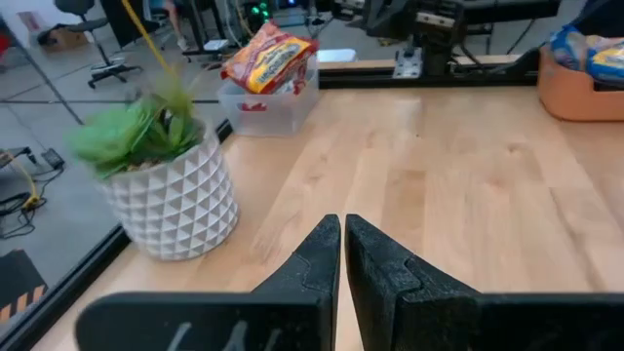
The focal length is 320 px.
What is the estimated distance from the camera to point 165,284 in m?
0.338

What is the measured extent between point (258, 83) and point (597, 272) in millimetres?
479

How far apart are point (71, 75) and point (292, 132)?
523.1cm

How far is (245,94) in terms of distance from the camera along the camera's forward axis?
1.804ft

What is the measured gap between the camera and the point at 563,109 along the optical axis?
469 millimetres

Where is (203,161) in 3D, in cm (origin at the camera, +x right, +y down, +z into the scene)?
(-11.1, -1.7, 31.4)

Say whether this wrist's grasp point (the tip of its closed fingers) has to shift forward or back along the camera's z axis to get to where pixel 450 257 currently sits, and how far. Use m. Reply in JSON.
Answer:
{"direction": "forward", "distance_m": 0.204}

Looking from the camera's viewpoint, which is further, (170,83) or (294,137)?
(294,137)

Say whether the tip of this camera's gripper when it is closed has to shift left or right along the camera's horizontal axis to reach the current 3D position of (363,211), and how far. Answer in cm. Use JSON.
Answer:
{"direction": "right", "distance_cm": 4.9}

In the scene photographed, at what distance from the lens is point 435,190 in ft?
1.295

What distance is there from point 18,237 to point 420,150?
233.1 centimetres

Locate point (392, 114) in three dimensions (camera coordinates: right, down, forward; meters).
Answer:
(0.140, -0.115, 0.567)

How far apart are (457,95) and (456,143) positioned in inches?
6.92

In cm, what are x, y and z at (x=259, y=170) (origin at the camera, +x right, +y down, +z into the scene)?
(-8.3, -1.3, 48.5)

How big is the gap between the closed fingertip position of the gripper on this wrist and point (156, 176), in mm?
237

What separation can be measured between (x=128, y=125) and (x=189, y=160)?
0.067 metres

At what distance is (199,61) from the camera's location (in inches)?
165.29

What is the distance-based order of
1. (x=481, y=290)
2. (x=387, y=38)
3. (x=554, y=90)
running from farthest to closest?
(x=554, y=90)
(x=387, y=38)
(x=481, y=290)

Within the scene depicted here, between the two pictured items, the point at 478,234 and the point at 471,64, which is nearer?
the point at 478,234

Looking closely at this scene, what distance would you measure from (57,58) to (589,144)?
256.24 inches

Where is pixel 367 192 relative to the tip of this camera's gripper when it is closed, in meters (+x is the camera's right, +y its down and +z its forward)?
(0.058, -0.001, 0.299)

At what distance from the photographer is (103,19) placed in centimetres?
431.6

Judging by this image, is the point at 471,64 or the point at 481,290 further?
the point at 471,64

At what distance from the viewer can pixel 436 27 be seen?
0.425m

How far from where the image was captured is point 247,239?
373 millimetres

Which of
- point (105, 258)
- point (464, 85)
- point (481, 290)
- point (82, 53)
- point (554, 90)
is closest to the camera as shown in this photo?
point (481, 290)

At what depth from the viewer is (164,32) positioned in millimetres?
5080
